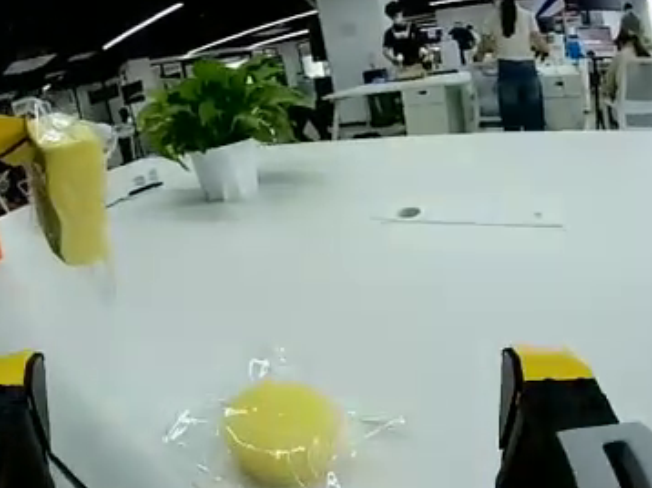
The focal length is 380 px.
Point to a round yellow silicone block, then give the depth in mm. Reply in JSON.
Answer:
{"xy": [283, 430], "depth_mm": 233}

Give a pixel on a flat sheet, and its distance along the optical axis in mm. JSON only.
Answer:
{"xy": [470, 217], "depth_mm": 560}

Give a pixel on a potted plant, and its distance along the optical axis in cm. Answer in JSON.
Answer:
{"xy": [217, 122], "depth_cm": 76.4}

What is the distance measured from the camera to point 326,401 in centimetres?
25.5

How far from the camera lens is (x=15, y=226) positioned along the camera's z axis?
102.0cm

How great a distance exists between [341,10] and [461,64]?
1979mm

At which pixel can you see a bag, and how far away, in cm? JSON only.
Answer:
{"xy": [71, 190], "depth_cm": 19.0}

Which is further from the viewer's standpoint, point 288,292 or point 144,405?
point 288,292

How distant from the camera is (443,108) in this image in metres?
2.97

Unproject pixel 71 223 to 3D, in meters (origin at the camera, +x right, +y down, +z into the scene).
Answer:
(-0.155, -0.008, 0.198)

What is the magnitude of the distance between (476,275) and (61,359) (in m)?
0.50

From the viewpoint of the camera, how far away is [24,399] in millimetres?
66

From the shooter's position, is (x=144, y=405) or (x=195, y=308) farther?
(x=195, y=308)

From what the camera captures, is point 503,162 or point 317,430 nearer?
point 317,430

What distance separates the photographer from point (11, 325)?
447 millimetres

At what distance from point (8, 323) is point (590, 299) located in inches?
30.95

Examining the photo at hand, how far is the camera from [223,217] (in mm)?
758

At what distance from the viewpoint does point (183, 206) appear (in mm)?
870

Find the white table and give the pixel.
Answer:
[638,286]

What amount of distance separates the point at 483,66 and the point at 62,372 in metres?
3.09

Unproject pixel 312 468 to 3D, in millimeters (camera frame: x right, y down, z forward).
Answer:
(-4, 150, 223)

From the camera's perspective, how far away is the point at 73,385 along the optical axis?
33.3 cm
